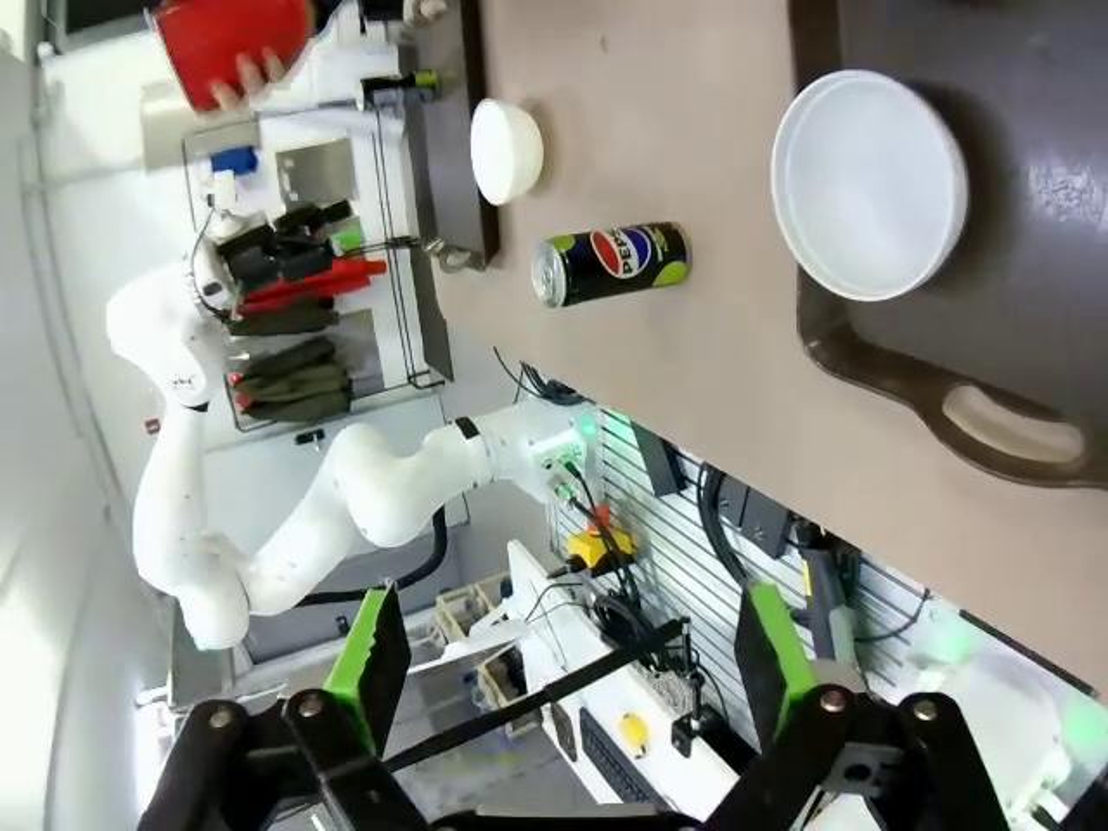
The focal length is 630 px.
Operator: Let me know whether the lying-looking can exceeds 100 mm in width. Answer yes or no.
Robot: no
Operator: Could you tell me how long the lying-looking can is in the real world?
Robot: 124 mm, roughly.
